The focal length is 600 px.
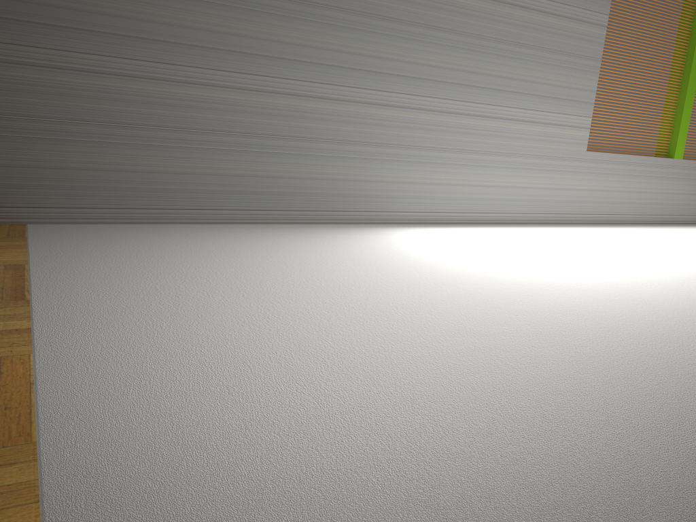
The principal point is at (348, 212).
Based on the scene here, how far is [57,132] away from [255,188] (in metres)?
1.21

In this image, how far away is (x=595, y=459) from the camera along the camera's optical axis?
1.50m

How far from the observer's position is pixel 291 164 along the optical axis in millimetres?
4020

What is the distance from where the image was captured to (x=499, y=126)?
15.8 ft

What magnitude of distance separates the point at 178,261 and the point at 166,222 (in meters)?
0.87

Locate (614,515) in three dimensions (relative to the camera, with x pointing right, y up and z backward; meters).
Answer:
(0.57, -0.65, -1.29)

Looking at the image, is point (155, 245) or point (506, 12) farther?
point (506, 12)

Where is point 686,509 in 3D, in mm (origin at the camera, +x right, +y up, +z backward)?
(753, -659, -1335)

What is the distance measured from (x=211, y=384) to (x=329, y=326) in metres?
0.63

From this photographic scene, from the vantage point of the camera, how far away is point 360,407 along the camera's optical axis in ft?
5.40

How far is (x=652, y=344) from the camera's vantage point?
2.41 meters

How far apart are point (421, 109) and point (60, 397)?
3.39 m

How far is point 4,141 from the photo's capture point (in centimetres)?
321

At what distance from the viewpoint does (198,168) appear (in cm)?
373

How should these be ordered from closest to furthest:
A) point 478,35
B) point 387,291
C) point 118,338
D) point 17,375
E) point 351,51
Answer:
point 17,375 < point 118,338 < point 387,291 < point 351,51 < point 478,35

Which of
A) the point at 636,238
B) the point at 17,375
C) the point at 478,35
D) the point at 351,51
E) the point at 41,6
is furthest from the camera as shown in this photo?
the point at 636,238

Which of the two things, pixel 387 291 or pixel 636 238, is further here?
pixel 636 238

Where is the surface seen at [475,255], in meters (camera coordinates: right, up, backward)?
(0.79, -0.26, -3.73)

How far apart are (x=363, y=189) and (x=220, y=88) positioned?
4.11 feet

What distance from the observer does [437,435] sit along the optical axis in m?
1.54

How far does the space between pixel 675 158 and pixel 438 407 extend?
210 inches

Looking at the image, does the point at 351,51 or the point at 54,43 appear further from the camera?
the point at 351,51

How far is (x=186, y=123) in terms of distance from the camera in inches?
143
